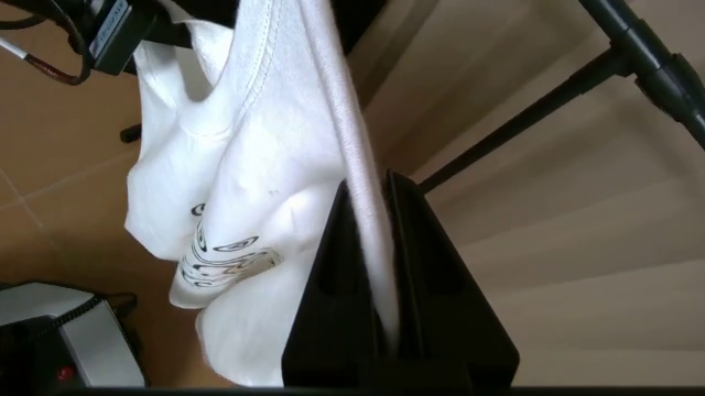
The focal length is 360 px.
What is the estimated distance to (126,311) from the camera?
96.5cm

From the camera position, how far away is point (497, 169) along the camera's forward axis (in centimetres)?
76.4

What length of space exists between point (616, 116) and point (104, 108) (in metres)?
1.423

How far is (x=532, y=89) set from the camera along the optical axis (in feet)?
1.953

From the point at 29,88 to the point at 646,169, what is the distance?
163.1 centimetres

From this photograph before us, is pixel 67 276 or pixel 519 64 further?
pixel 67 276

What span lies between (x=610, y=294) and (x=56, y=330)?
1.258 meters

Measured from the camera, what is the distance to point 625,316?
732mm

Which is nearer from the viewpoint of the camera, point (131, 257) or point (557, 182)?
point (557, 182)

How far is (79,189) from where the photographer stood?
42.75 inches

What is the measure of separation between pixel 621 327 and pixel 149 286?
4.115ft

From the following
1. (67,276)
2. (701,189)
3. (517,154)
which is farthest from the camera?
(67,276)

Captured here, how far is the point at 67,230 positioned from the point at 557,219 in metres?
1.313

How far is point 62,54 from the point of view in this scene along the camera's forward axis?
1183 millimetres

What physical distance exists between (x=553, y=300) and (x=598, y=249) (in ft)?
0.769

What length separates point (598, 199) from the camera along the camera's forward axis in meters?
0.636

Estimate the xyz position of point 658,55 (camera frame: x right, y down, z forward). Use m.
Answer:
(0.245, -0.114, 0.279)

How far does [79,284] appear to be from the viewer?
3.316 ft

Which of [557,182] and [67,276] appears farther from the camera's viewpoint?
[67,276]

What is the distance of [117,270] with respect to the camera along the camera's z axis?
106.0 cm

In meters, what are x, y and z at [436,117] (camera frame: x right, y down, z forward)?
(0.188, -0.177, 0.779)

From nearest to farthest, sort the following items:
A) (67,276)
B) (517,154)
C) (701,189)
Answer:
(701,189), (517,154), (67,276)

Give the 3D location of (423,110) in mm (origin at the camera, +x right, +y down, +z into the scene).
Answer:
(162, -195, 794)
